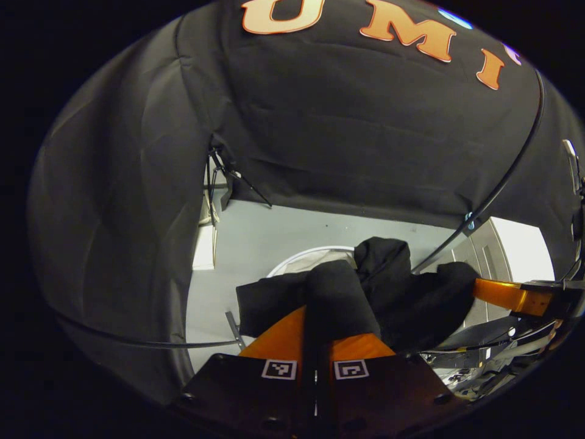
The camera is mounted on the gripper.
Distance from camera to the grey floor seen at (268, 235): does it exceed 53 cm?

yes

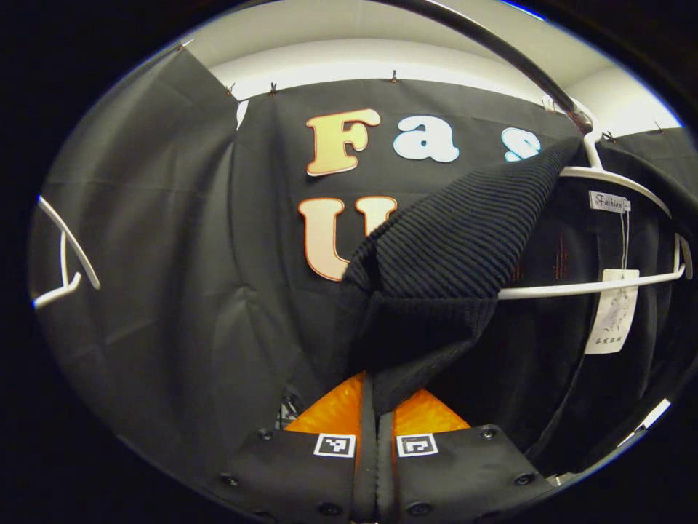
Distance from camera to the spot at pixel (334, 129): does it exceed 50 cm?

yes

